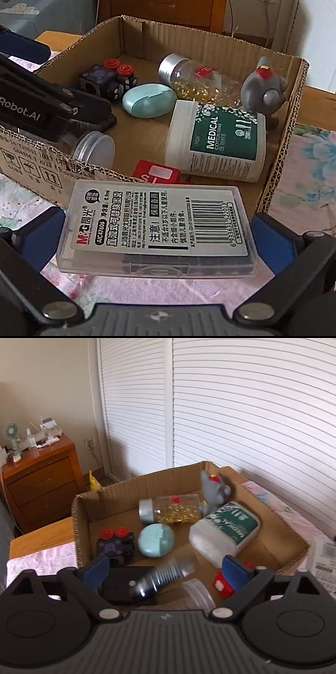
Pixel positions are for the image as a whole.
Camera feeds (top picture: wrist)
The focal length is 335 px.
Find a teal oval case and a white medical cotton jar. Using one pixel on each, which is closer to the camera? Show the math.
Teal oval case: pixel (149, 98), depth ≈ 34.6 cm
White medical cotton jar: pixel (218, 141), depth ≈ 27.1 cm
Compare the depths: 27.1 < 34.6
Closer: white medical cotton jar
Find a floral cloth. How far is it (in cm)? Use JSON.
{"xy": [332, 170], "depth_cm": 32.6}
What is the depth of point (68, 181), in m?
0.252
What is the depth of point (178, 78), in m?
0.359
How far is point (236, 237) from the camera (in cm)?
13.2
